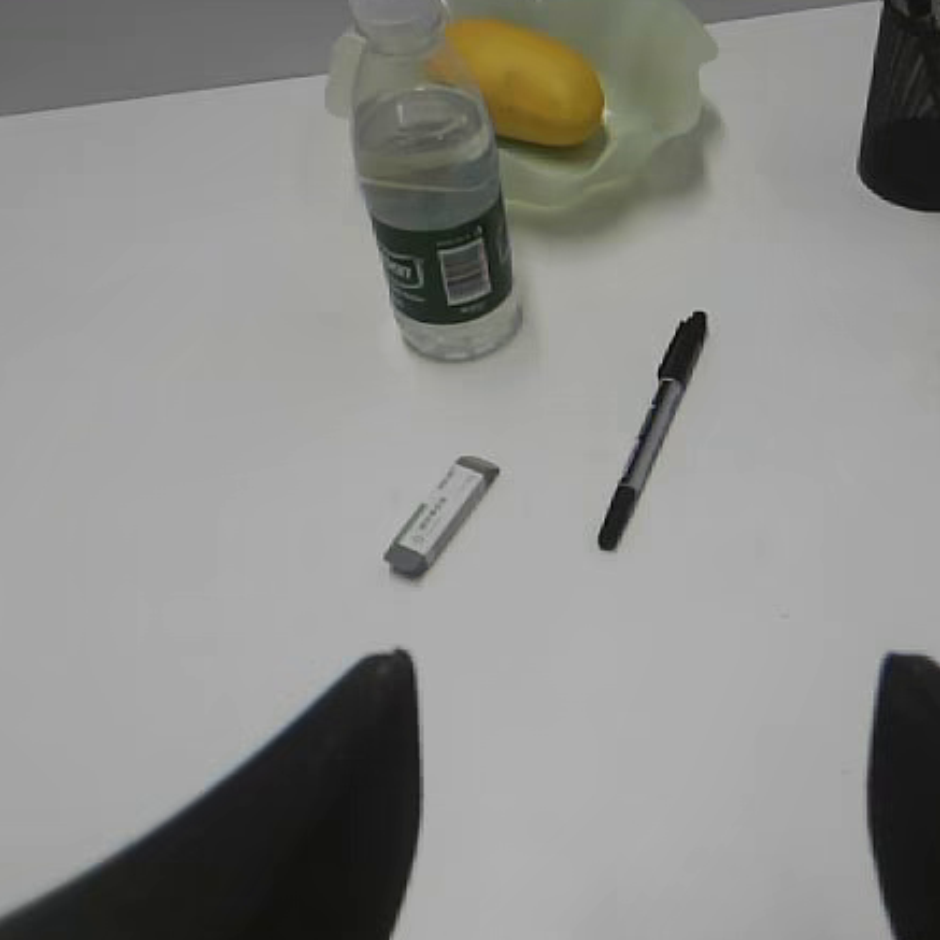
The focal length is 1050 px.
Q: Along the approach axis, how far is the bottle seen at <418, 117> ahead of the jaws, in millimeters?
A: 332
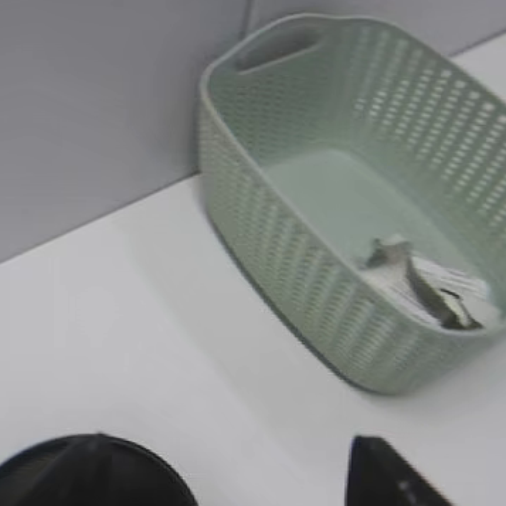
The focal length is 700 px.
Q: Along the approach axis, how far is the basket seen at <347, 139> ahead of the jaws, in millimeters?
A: 371
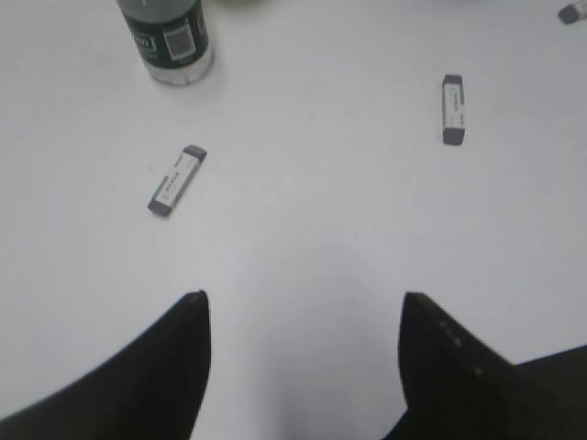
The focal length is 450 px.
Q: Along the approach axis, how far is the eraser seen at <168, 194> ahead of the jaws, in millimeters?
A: 222
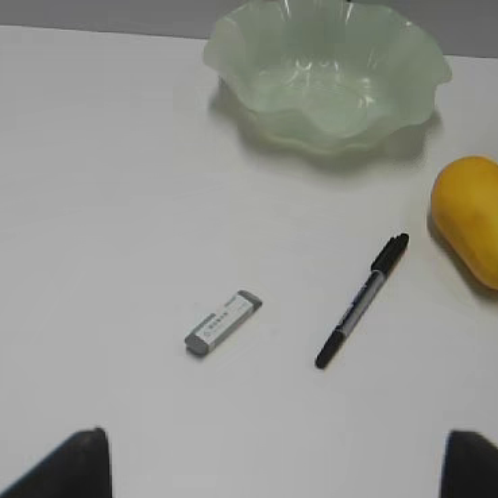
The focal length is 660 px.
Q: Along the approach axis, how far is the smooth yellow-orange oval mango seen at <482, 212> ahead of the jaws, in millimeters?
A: 350
